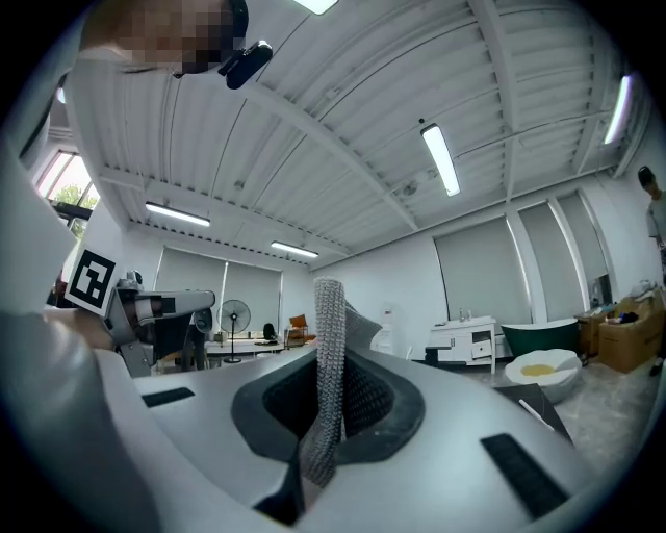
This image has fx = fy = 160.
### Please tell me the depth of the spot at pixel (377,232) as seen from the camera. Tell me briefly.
The spot at pixel (377,232) is at a depth of 3.529 m.

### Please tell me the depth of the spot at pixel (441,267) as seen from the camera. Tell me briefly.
The spot at pixel (441,267) is at a depth of 2.787 m.

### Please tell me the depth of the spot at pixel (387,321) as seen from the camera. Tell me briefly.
The spot at pixel (387,321) is at a depth of 3.001 m.

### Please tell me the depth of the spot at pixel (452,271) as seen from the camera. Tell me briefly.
The spot at pixel (452,271) is at a depth of 2.639 m.

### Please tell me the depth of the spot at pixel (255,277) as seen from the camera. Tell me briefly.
The spot at pixel (255,277) is at a depth of 4.348 m.

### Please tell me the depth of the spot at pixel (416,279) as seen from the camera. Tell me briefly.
The spot at pixel (416,279) is at a depth of 3.050 m.

